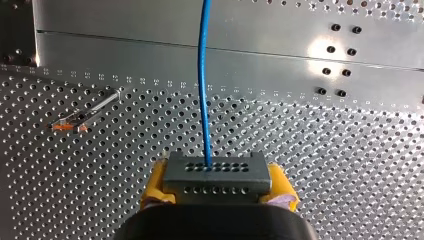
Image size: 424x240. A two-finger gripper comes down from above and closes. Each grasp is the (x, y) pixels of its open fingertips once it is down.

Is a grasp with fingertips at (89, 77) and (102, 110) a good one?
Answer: No

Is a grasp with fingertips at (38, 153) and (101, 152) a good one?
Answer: No

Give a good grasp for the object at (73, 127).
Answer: [[79, 94], [79, 141]]

